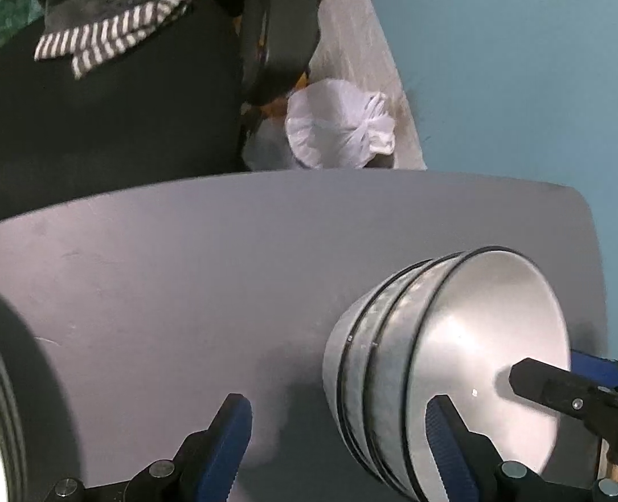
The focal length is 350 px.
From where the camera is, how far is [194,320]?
167mm

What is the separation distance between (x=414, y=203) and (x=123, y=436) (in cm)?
22.0

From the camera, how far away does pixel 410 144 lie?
602 mm

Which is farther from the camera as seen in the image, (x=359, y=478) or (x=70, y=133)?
(x=70, y=133)

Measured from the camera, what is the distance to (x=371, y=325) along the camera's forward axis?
0.126m

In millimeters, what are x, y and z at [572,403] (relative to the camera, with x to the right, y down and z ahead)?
(111, 59, 106)

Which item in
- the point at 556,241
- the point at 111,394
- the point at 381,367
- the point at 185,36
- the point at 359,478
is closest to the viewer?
the point at 381,367

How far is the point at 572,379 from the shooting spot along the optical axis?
0.367 ft

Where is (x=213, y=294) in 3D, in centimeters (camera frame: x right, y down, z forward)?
(-4.9, 2.1, 17.2)

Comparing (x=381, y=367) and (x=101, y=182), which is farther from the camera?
(x=101, y=182)

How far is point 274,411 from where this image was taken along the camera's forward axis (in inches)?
6.70

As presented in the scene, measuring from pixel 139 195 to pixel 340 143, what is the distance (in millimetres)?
487

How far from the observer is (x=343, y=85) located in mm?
593

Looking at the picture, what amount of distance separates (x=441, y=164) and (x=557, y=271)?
32.2 cm

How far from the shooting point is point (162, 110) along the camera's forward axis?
0.400 meters

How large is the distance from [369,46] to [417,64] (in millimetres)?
174

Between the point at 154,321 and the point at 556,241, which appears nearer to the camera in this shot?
the point at 154,321

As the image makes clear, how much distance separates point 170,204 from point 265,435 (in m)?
0.132

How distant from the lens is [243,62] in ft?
1.460

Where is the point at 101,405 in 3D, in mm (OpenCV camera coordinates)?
(-109, 73, 143)

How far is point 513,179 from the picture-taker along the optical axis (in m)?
0.261

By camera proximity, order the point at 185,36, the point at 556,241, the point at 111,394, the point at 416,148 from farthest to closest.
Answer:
1. the point at 416,148
2. the point at 185,36
3. the point at 556,241
4. the point at 111,394

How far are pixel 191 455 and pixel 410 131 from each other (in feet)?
2.058
